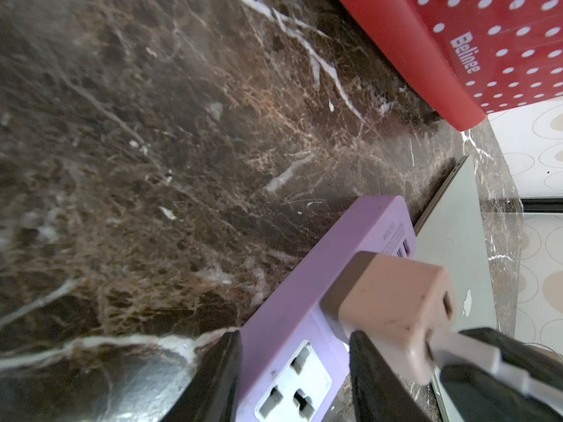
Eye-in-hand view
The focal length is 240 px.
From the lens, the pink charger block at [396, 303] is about 9 cm away.
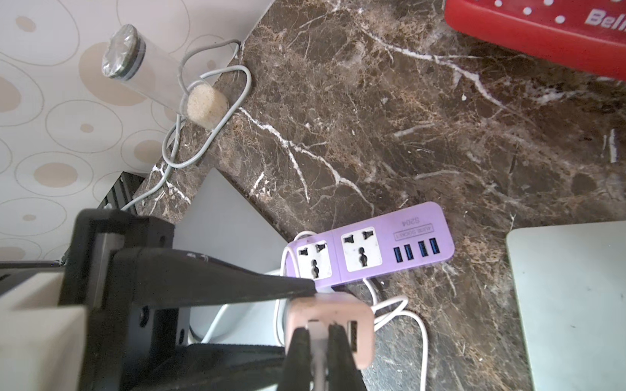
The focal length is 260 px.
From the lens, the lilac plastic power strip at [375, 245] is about 24 cm away.
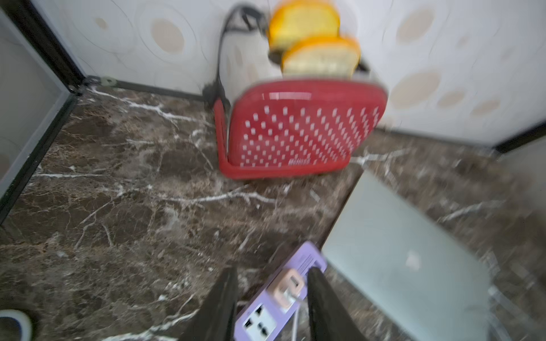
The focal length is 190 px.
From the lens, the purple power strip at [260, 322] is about 25 cm away.
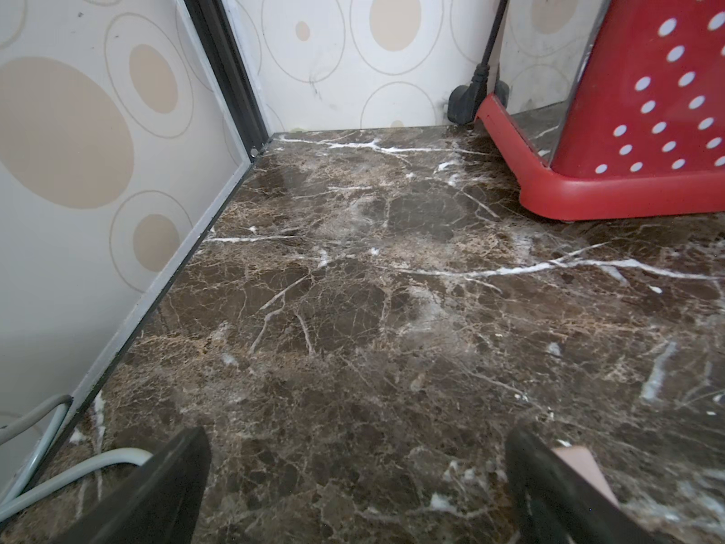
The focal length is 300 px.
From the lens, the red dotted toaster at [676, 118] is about 18 cm away.
